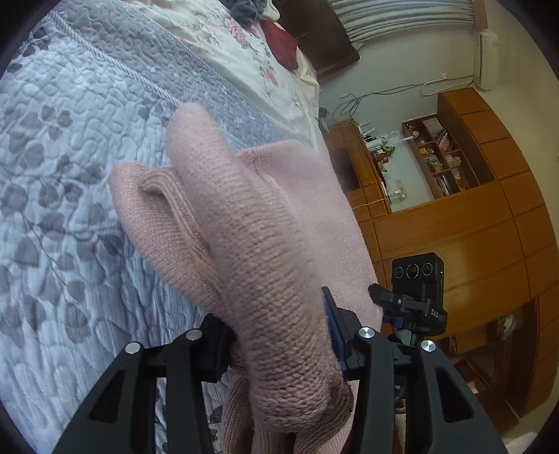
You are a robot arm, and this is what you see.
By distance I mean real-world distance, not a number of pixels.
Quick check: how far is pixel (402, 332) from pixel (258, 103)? ~57.3 cm
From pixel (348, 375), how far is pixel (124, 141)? ~25.4 cm
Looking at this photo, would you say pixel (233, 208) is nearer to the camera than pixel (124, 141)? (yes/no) Yes
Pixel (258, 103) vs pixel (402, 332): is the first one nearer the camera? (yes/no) No
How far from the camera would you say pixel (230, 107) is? ~37.5 cm
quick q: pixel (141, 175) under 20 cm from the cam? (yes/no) Yes
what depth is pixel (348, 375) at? ~6.9 cm
